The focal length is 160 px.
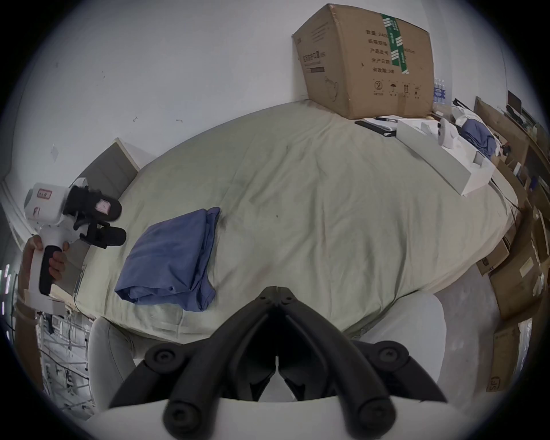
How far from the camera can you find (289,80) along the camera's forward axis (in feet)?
2.69

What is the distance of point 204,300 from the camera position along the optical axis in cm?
21.3

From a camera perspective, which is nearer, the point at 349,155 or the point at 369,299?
the point at 369,299

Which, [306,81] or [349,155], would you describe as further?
[306,81]

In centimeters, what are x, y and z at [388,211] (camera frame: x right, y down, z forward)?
(19.0, -1.4, 23.1)

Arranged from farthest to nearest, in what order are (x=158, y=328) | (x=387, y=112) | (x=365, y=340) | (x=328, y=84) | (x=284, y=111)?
(x=284, y=111) > (x=328, y=84) > (x=387, y=112) > (x=158, y=328) > (x=365, y=340)

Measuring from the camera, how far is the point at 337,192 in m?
0.29

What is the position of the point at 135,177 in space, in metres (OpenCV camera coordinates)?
(-1.136, -0.347, 0.974)

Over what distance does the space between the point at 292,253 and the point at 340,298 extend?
93 millimetres

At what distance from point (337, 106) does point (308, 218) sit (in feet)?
2.07

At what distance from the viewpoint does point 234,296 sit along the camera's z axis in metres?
0.21

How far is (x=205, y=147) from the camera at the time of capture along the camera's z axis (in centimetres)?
67.9

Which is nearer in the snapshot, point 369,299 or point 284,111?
point 369,299

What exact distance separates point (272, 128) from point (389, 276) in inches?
25.05

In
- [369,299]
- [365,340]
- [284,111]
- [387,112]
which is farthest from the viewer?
[284,111]

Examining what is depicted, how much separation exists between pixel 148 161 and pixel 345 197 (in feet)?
4.96

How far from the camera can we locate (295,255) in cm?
23.0

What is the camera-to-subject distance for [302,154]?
1.305 feet

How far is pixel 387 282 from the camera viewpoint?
168mm

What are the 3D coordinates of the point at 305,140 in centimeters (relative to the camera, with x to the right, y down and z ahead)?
(9.4, -24.2, 44.9)

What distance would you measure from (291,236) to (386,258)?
0.479ft

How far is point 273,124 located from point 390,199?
582 millimetres

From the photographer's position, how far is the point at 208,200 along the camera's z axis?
1.225ft
